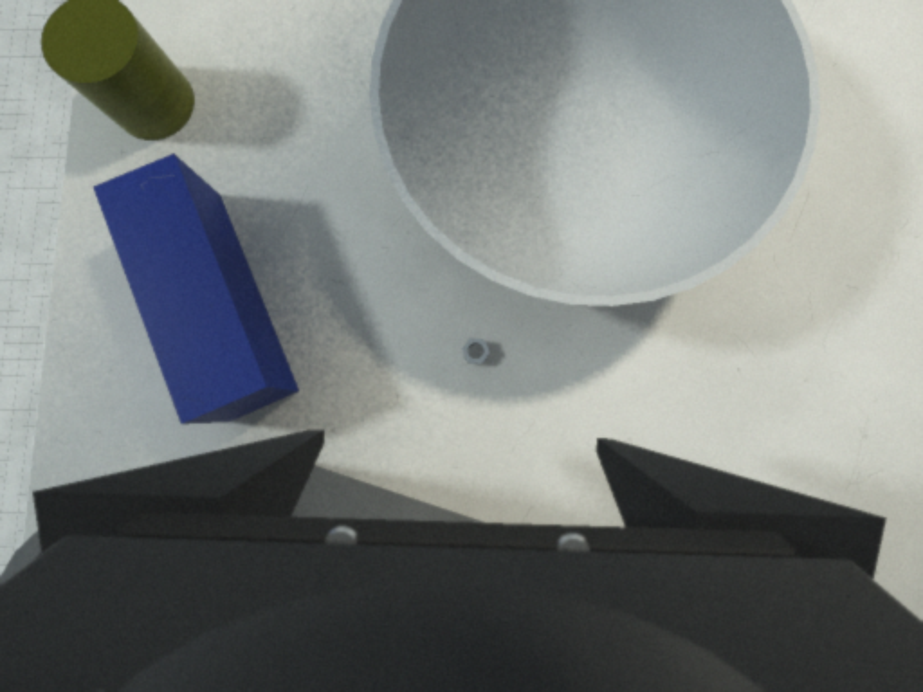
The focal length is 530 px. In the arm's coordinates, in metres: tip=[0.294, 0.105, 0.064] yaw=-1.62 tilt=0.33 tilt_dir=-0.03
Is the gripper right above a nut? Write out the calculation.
Nut: at (480, 343)
Going straight down, the gripper lands at: (461, 432)
Gap right in the image ≈ 0.006 m
Gap up in the image ≈ 0.034 m
Image right, in the arm's axes = (cos(yaw), sin(yaw)) = (cos(-1.62), sin(-1.62)) = (-0.049, -0.999)
Image up, in the arm's axes = (-sin(yaw), cos(yaw)) = (0.999, -0.049)
Move = gap right × image right + gap up × image up = 0.006 × (-0.049, -0.999) + 0.034 × (0.999, -0.049) = (0.034, -0.008) m
Goal = tip + move = (0.294, 0.105) + (0.034, -0.008) = (0.328, 0.097) m
Length of the move = √(0.034² + (-0.008)²) = 0.035 m
Lined up (within 0.02 m)? 0.035 ≥ 0.02, so no
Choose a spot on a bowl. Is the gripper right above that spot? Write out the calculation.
Bowl: at (595, 136)
Going straight down, the gripper lands at: (461, 432)
Gap right in the image ≈ 0.051 m
Gap up in the image ≈ 0.122 m
Image right, in the arm's axes = (cos(yaw), sin(yaw)) = (cos(-1.62), sin(-1.62)) = (-0.049, -0.999)
Image up, in the arm's axes = (-sin(yaw), cos(yaw)) = (0.999, -0.049)
Move = gap right × image right + gap up × image up = 0.051 × (-0.049, -0.999) + 0.122 × (0.999, -0.049) = (0.119, -0.057) m
Goal = tip + move = (0.294, 0.105) + (0.119, -0.057) = (0.413, 0.048) m
Length of the move = √(0.119² + (-0.057)²) = 0.132 m
Lined up (within 0.02 m)? 0.132 ≥ 0.02, so no
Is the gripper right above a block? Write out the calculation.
Block: at (195, 292)
Going straight down, the gripper lands at: (461, 432)
Gap right in the image ≈ -0.090 m
Gap up in the image ≈ 0.045 m
Image right, in the arm's axes = (cos(yaw), sin(yaw)) = (cos(-1.62), sin(-1.62)) = (-0.049, -0.999)
Image up, in the arm's axes = (-sin(yaw), cos(yaw)) = (0.999, -0.049)
Move = gap right × image right + gap up × image up = -0.090 × (-0.049, -0.999) + 0.045 × (0.999, -0.049) = (0.049, 0.088) m
Goal = tip + move = (0.294, 0.105) + (0.049, 0.088) = (0.343, 0.193) m
Length of the move = √(0.049² + 0.088²) = 0.101 m
Lined up (within 0.02 m)? 0.101 ≥ 0.02, so no
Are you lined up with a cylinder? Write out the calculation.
Cylinder: at (118, 67)
Going straight down, the gripper lands at: (461, 432)
Gap right in the image ≈ -0.123 m
Gap up in the image ≈ 0.123 m
Image right, in the arm's axes = (cos(yaw), sin(yaw)) = (cos(-1.62), sin(-1.62)) = (-0.049, -0.999)
Image up, in the arm's axes = (-sin(yaw), cos(yaw)) = (0.999, -0.049)
Move = gap right × image right + gap up × image up = -0.123 × (-0.049, -0.999) + 0.123 × (0.999, -0.049) = (0.129, 0.117) m
Goal = tip + move = (0.294, 0.105) + (0.129, 0.117) = (0.423, 0.222) m
Length of the move = √(0.129² + 0.117²) = 0.174 m
Lined up (within 0.02 m)? 0.174 ≥ 0.02, so no
